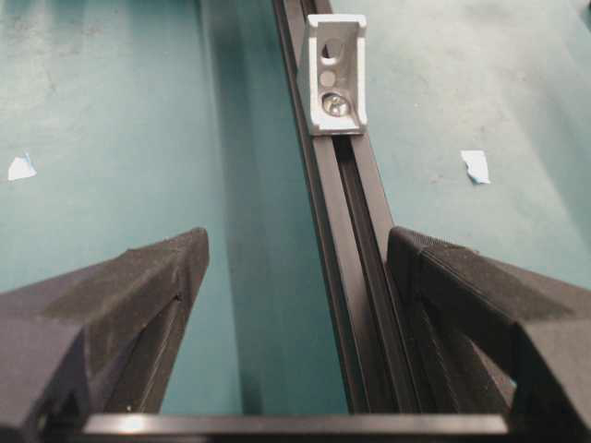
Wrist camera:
From the lens, point [536, 135] is about 26.2 cm away.
Measured in 3D, the distance from point [271, 304] to point [18, 407] is 11.4 cm.
With point [18, 407] set to zero depth, point [546, 41] sits at 21.5 cm.
From the viewpoint of this photo, point [245, 91] is 25.4 cm away.
